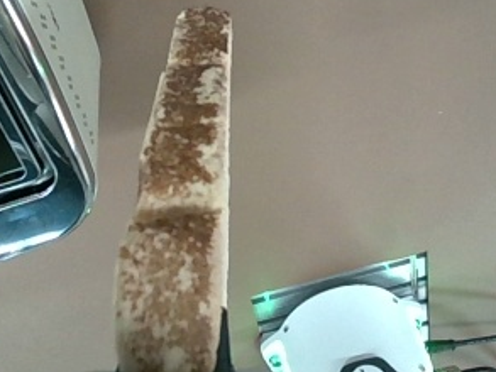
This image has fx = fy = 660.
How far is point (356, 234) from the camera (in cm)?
67.5
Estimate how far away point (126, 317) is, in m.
0.120
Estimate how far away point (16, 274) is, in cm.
63.1
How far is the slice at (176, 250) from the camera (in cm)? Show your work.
Physical size ≈ 2.2 cm
Edge pixels: (119, 249), (228, 252)
Apparent size = sqrt((228 - 119)^2 + (252 - 249)^2) = 109 px
Depth = focal length * physical size / apparent size = 660 * 2.2 / 109 = 13.3 cm
